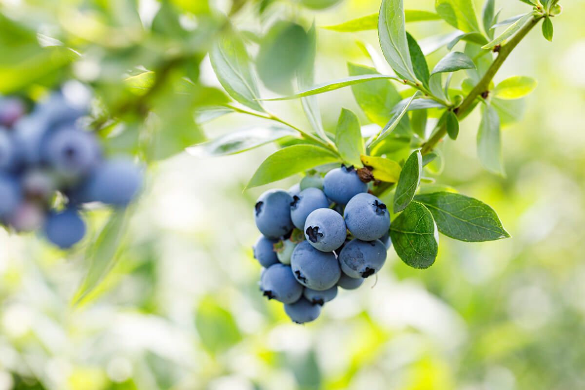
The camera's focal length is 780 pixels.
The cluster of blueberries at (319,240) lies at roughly 24.9 cm from the camera.
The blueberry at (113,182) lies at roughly 21.4 cm from the camera.
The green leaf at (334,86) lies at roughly 23.7 cm from the camera.
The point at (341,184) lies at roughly 25.8 cm from the camera.
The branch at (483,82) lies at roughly 26.3 cm from the camera.
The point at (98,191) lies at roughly 21.6 cm from the camera.
